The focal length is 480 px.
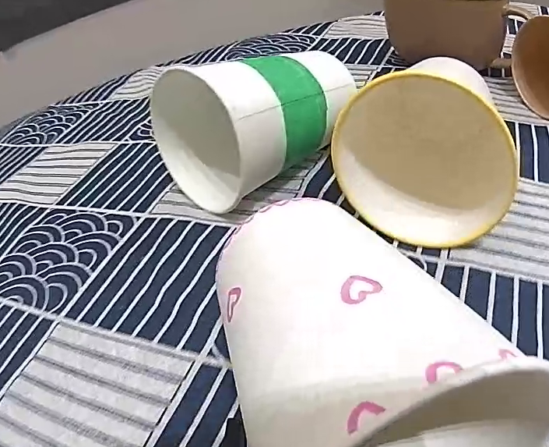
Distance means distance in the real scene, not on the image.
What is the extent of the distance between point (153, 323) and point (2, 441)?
0.260 ft

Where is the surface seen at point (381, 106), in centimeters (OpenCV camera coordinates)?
(4.1, -4.7, 18.3)

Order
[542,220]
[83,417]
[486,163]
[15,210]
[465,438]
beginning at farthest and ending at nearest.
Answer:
[15,210]
[542,220]
[486,163]
[83,417]
[465,438]

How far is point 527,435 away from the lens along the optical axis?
0.336 feet

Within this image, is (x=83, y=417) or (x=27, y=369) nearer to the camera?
(x=83, y=417)

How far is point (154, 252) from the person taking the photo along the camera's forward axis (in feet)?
0.732

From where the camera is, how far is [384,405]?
7.5 centimetres

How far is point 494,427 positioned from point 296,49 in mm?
393

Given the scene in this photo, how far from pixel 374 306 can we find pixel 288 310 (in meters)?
0.021

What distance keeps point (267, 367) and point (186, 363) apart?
0.260 feet

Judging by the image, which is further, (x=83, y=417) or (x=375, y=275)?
(x=83, y=417)

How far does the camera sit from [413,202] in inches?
8.19

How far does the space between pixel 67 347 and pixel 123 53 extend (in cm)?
87.6

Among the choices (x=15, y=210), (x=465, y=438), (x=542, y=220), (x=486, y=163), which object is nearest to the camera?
(x=465, y=438)

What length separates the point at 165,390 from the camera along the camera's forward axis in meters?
0.162

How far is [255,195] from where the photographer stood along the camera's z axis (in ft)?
0.808

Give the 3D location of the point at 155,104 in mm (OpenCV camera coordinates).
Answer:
(-60, -63, 238)

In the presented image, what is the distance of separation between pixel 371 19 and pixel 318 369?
0.486 m

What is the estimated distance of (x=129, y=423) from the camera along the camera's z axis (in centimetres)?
15.2

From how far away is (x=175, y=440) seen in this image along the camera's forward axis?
14.5cm

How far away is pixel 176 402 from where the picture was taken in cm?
15.7

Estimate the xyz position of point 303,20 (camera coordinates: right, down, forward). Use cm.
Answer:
(6.6, -45.8, 101.3)

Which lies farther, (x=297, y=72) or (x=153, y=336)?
(x=297, y=72)
